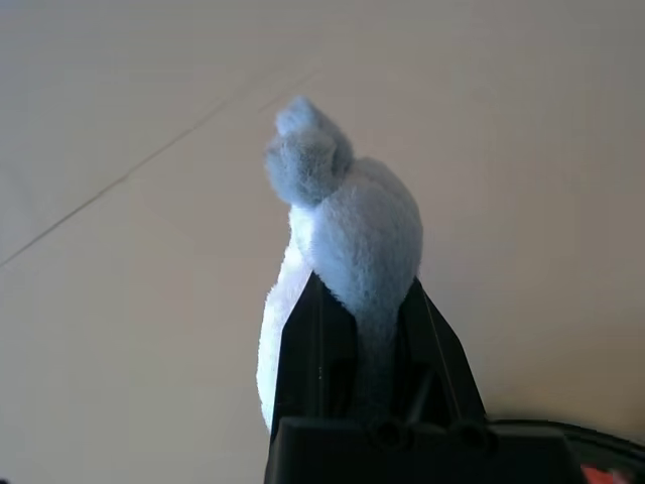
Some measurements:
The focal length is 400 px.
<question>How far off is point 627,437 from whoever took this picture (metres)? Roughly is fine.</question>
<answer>0.15 m</answer>
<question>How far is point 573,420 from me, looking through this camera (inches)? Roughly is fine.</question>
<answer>6 in</answer>
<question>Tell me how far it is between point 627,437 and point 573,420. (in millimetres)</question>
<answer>18 mm</answer>
